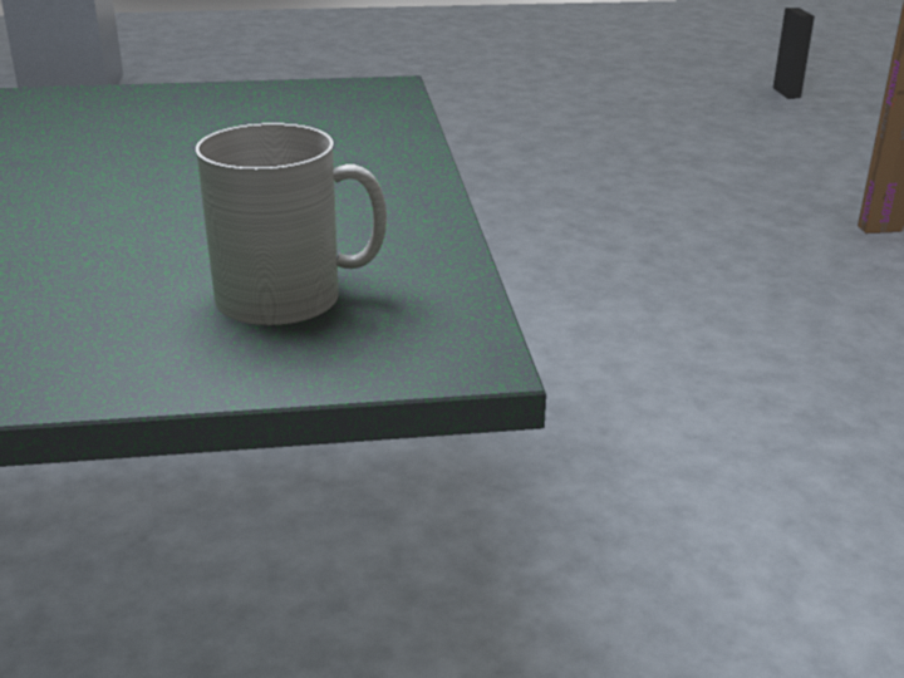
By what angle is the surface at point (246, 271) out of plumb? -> 1°.
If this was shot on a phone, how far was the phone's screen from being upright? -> 29°.
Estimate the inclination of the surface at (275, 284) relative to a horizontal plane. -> 89°.
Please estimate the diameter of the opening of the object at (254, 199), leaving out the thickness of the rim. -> 91 millimetres.
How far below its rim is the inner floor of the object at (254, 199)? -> 115 millimetres.
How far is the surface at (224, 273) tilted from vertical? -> 1°.
